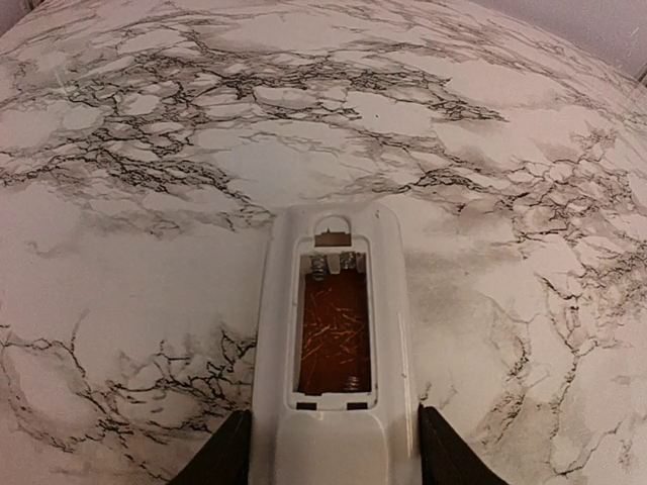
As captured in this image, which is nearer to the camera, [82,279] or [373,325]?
[373,325]

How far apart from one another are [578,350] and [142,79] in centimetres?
31.2

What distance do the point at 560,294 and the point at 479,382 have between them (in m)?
0.074

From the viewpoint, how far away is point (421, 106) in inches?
8.28

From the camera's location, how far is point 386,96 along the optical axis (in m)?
0.210

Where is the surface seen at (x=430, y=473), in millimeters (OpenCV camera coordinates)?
(27, 60, 75)

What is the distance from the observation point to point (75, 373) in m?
0.102

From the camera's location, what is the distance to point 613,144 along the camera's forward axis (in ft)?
0.830

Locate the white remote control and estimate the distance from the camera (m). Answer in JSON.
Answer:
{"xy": [275, 304], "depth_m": 0.104}

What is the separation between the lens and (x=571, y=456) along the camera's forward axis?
11.0 centimetres

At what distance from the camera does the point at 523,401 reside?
122 millimetres

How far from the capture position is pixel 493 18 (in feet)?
1.210

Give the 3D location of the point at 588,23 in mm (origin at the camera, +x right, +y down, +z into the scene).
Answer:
(480, -418, 408)

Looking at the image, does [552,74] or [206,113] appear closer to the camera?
[206,113]

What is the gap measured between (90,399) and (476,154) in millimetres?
237

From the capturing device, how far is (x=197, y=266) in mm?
133

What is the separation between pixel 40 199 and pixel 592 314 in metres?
0.308

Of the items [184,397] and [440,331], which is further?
[440,331]
